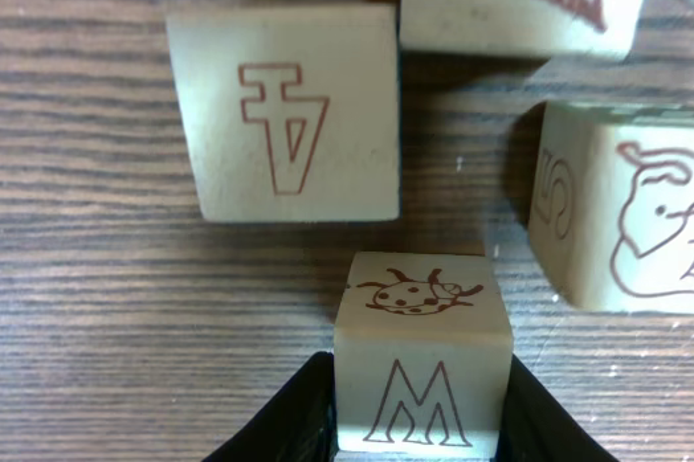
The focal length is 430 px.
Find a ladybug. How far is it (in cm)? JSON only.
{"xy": [409, 297], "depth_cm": 8.2}
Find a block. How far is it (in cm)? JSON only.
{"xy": [286, 69], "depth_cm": 5.7}
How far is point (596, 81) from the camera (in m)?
0.085
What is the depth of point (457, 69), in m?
0.085
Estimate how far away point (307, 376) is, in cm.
7.9
